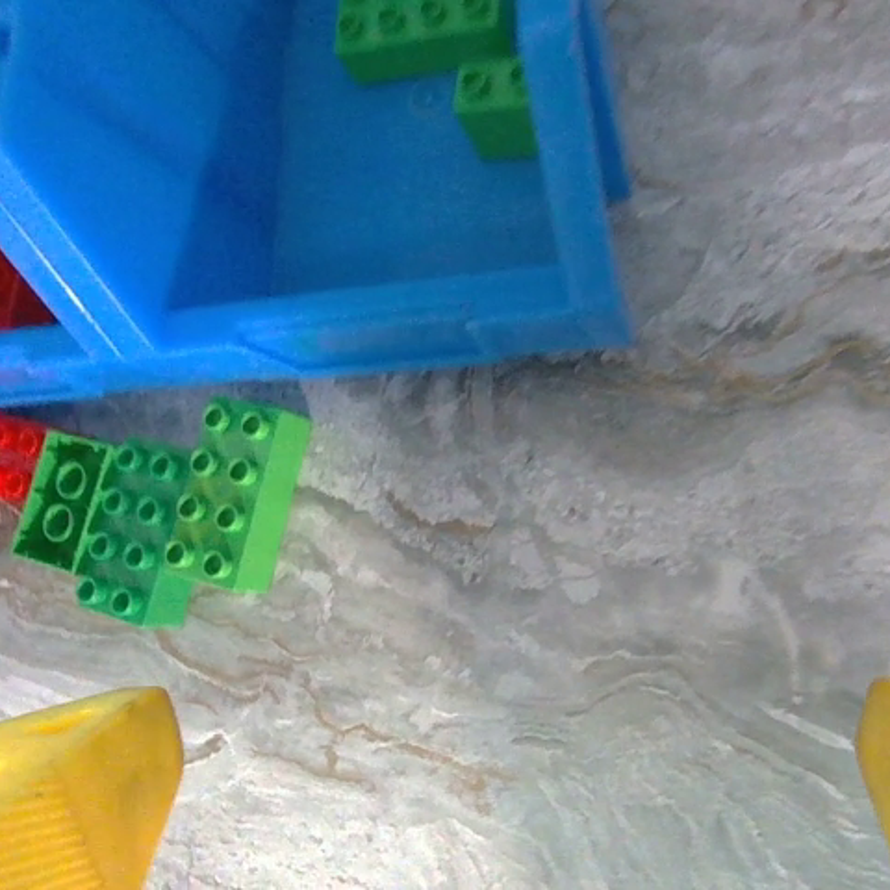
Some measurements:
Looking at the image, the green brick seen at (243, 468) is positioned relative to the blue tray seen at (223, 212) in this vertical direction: down.
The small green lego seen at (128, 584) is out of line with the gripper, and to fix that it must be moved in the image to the right.
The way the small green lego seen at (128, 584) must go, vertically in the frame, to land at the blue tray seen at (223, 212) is up.
